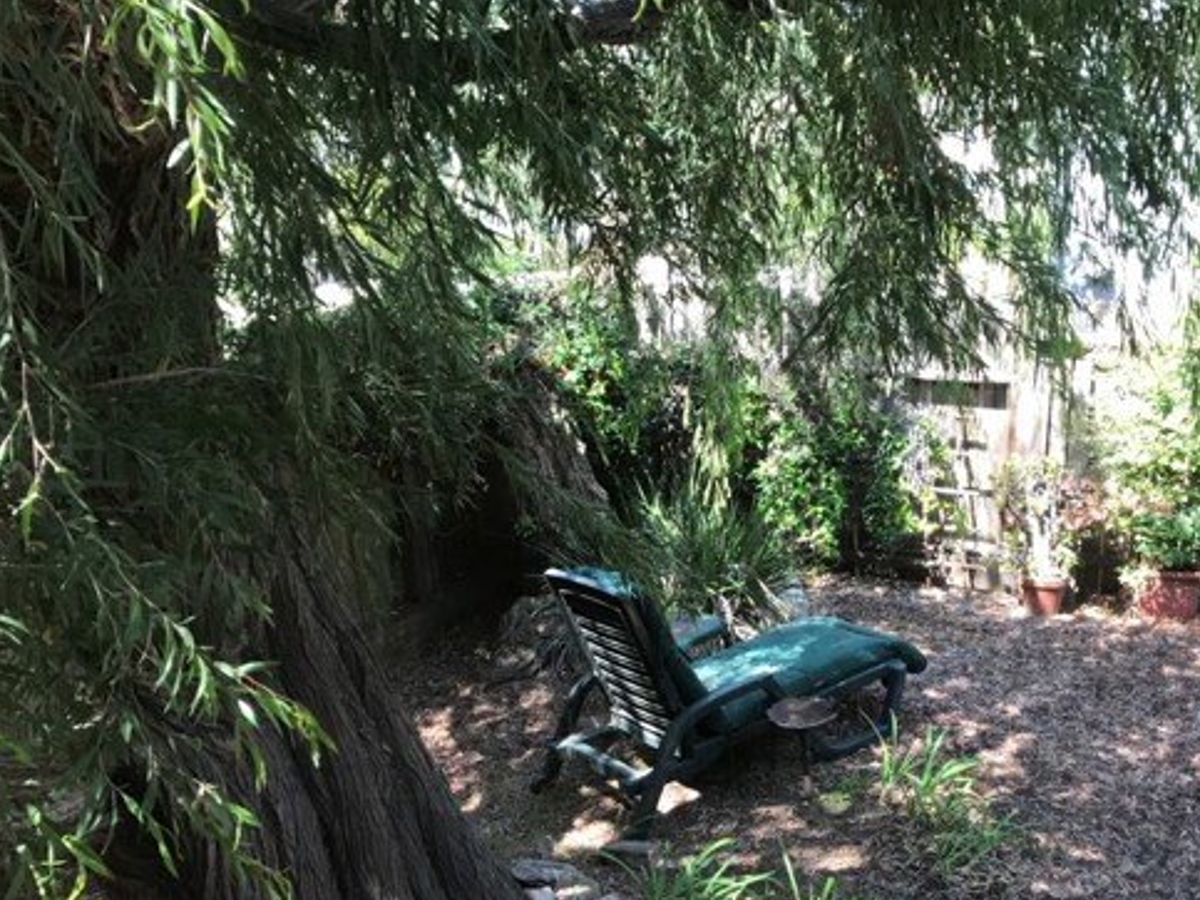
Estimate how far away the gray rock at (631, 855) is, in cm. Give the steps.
Opposite edges: (601, 850), (654, 855)
Actual size ≈ 16.5 cm
Size in the image = √((654 - 601)² + (855 - 850)²) = 53 px
Focal length ≈ 1050 px
Depth = focal length × actual size / size in the image = 1050 × 16.5 / 53 = 326.9 cm
